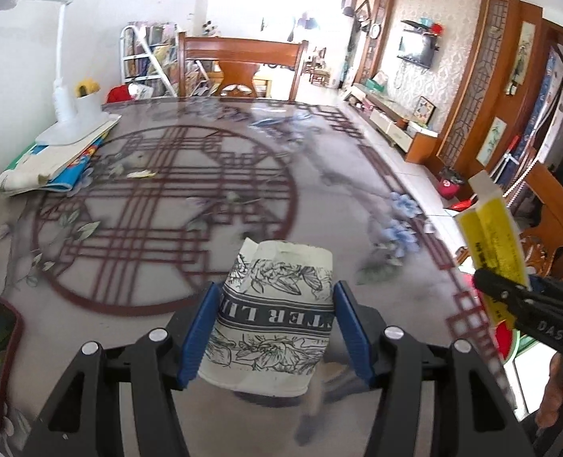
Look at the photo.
1. Which sits closer to the camera, the paper cup @ (275,317) or the table @ (158,197), in this frame?
That's the paper cup.
2. What depth would a depth sensor at the camera report for the spot at (363,57)? Round it.
Its depth is about 345 centimeters.
3. So how far away from us is the spot at (227,391) in this picture? Round it.
16 centimeters, roughly.
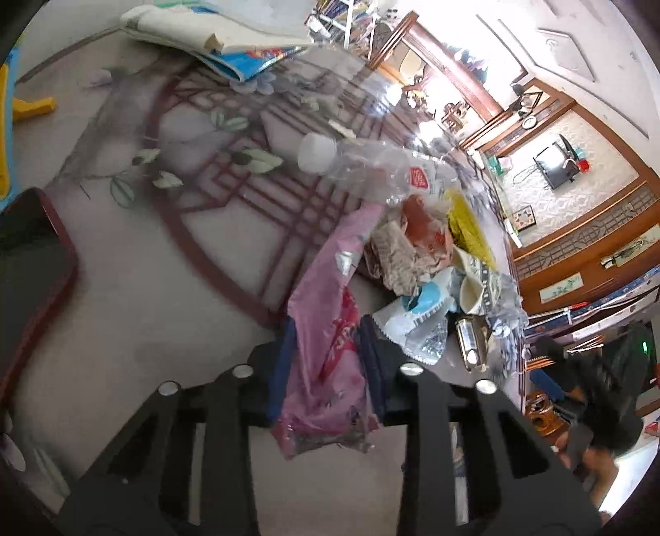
4. Which sits closer to the camera, the spot at (164,239) or the spot at (172,94), in this frame?
That's the spot at (164,239).
5. What depth would a depth sensor at the camera report for the glossy patterned tabletop @ (173,264)? Round it.
Its depth is about 12 centimeters.
6. So how far away from us is the spot at (174,391) in this picture? Round it.
6 centimeters, roughly.
